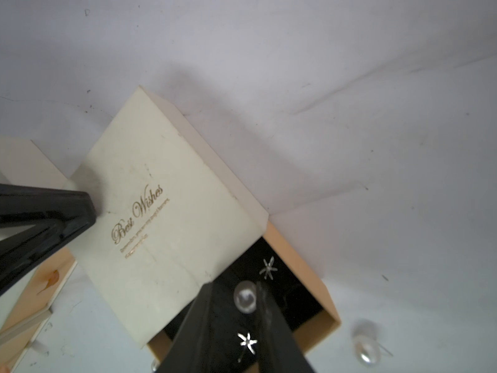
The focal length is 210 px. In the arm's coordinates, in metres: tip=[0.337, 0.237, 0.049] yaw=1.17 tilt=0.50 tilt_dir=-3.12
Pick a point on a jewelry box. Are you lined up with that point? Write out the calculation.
Jewelry box: pixel (167, 200)
Spot straight below the gripper: (240, 285)
Offset right in the picture ≈ -0.036 m
Offset up in the picture ≈ 0.041 m
Picture right, in the arm's axes = (cos(yaw), sin(yaw)) = (cos(1.17), sin(1.17)) = (0.390, 0.921)
Picture up, in the arm's axes = (-sin(yaw), cos(yaw)) = (-0.921, 0.390)
Move = offset right × picture right + offset up × picture up = -0.036 × (0.390, 0.921) + 0.041 × (-0.921, 0.390) = (-0.052, -0.017) m
Goal = tip + move = (0.337, 0.237) + (-0.052, -0.017) = (0.285, 0.220) m
Distance to move = √((-0.052)² + (-0.017)²) = 0.055 m
Lined up (within 0.02 m)? 0.055 ≥ 0.02, so no
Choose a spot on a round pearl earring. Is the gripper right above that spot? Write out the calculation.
Round pearl earring: pixel (245, 297)
Spot straight below the gripper: (240, 285)
Offset right in the picture ≈ 0.003 m
Offset up in the picture ≈ -0.004 m
Picture right, in the arm's axes = (cos(yaw), sin(yaw)) = (cos(1.17), sin(1.17)) = (0.390, 0.921)
Picture up, in the arm's axes = (-sin(yaw), cos(yaw)) = (-0.921, 0.390)
Move = offset right × picture right + offset up × picture up = 0.003 × (0.390, 0.921) + (-0.004) × (-0.921, 0.390) = (0.005, 0.001) m
Goal = tip + move = (0.337, 0.237) + (0.005, 0.001) = (0.342, 0.238) m
Distance to move = √(0.005² + 0.001²) = 0.005 m
Lined up (within 0.02 m)? 0.005 < 0.02, so yes
